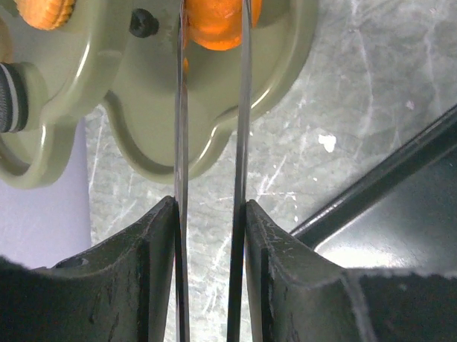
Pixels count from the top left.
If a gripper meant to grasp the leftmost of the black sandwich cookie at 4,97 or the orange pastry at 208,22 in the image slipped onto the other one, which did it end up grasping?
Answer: the orange pastry
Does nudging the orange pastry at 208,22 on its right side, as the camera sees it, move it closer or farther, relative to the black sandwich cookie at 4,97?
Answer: closer
